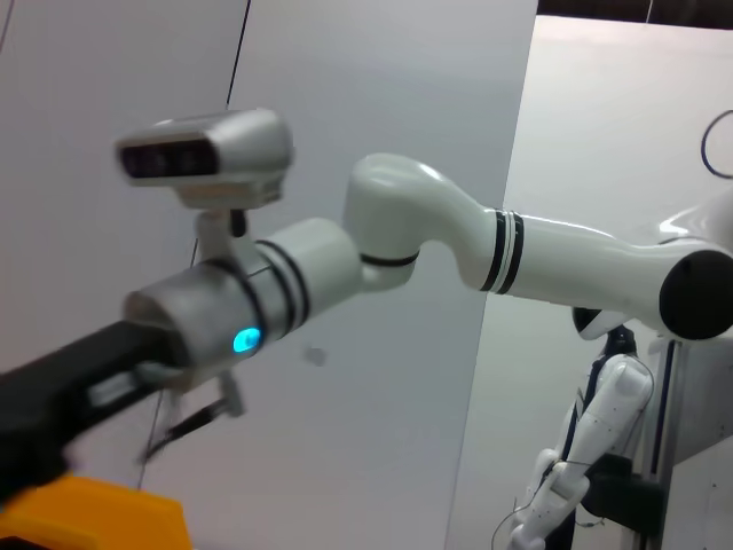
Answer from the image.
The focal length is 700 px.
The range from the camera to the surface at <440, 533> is 81.7 cm.
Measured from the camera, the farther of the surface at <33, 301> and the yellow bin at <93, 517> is the surface at <33, 301>.
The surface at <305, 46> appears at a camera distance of 97.6 cm.
